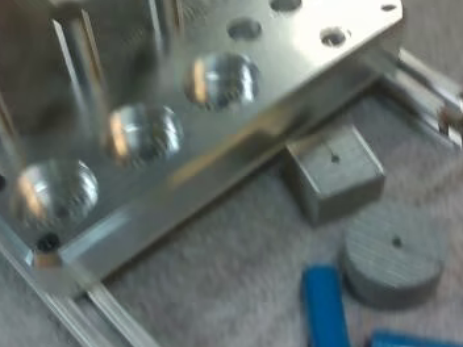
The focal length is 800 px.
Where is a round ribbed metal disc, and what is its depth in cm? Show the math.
Position in the image: (395, 243)
Opposite edges: (386, 308), (402, 204)
Span in pixels = √((402 - 386)² + (308 - 204)²) = 105 px
Actual span ≈ 5.0 cm
Depth = focal length · actual span / span in pixels = 800 · 5.0 / 105 = 38.1 cm
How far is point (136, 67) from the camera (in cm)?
40.2
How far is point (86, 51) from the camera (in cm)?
38.1
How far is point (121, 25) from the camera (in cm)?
42.0
